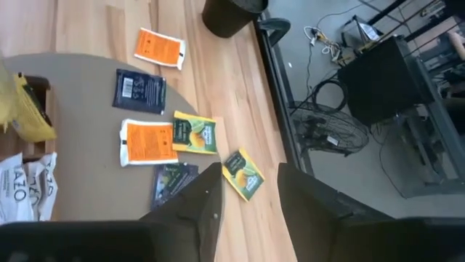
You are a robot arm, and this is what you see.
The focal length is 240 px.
Question: For my lab report, what is the width of the yellow-green lemon packet at (243,175)?
Answer: 7.3 centimeters

Question: Planning a pinch grasp: is the orange-and-white packet at (160,48) narrower than the 5 centimeters finger gap? Yes or no?
Answer: no

Question: I need the actual distance from the yellow-green lemon packet at (243,175) to the orange-and-white packet at (160,48), not the on-screen one.
Answer: 26.2 centimeters

Question: How far is the dark tea packet at (141,87) from where the picture was taken?
Answer: 36.4 centimeters

